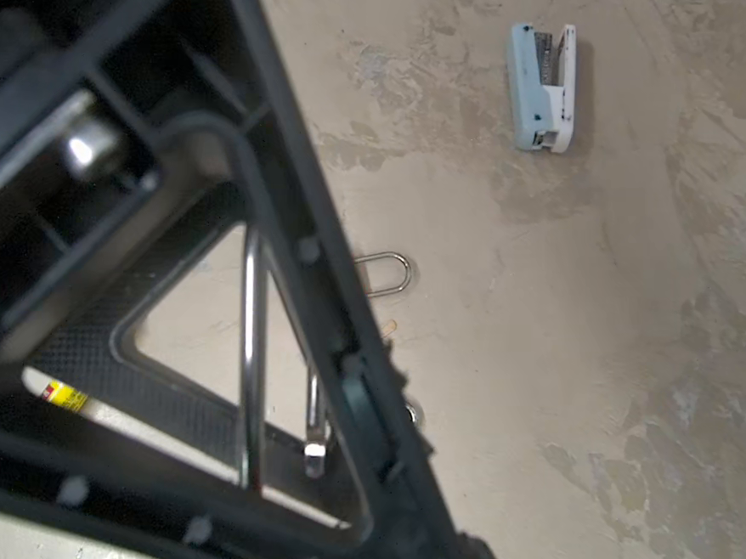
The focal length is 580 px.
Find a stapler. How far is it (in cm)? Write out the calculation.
Location: (541, 56)
Edges: (541, 31), (541, 149)
Size in the image = 149 - 31 = 118 px
True size ≈ 9.4 cm
Distance = focal length · true size / size in the image = 580 · 9.4 / 118 = 46.2 cm
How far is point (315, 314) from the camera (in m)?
0.073
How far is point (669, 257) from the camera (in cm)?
41.0
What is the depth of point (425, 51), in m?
0.492
